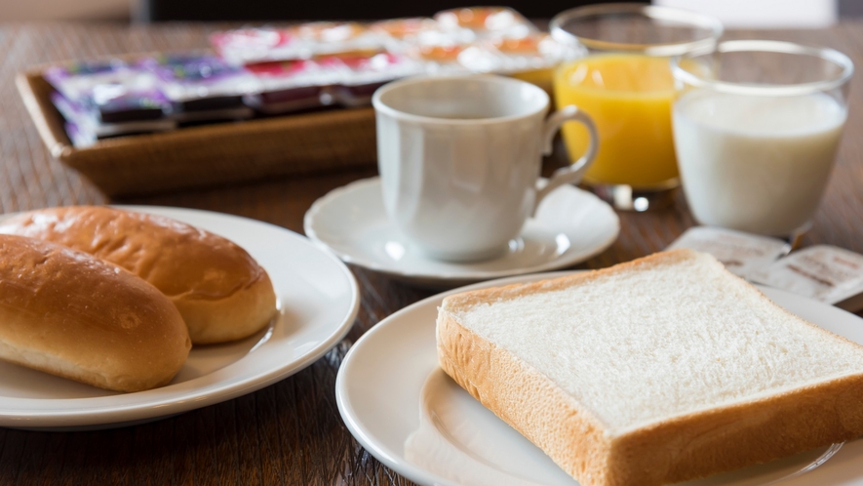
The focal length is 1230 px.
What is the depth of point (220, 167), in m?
0.65
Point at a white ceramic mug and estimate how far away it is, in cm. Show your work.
Position in the image: (467, 159)
Endpoints: (383, 186), (592, 122)
Span in the image = sqrt((592 - 383)^2 + (186 - 122)^2) = 219 px
True span: about 10.1 cm
Depth = focal length * true span / span in the image = 1230 * 10.1 / 219 = 56.7 cm
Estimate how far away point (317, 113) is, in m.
0.67
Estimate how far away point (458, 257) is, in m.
0.58
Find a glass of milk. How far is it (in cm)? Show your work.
Position in the image: (758, 132)
Endpoints: (738, 227), (777, 42)
Span in the image = sqrt((777 - 738)^2 + (227 - 42)^2) = 189 px
True span: about 9.2 cm
Depth = focal length * true span / span in the image = 1230 * 9.2 / 189 = 59.9 cm
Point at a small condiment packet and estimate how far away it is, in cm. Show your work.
Position in the image: (733, 248)
Endpoints: (675, 240), (786, 254)
Span in the image = sqrt((786 - 675)^2 + (254 - 240)^2) = 112 px
True span: about 5.2 cm
Depth = focal length * true span / span in the image = 1230 * 5.2 / 112 = 57.1 cm
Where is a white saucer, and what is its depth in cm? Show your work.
Position in the image: (397, 257)
Endpoints: (306, 233), (616, 236)
Span in the image = sqrt((616 - 306)^2 + (236 - 233)^2) = 310 px
True span: about 15.0 cm
Depth = focal length * true span / span in the image = 1230 * 15.0 / 310 = 59.5 cm
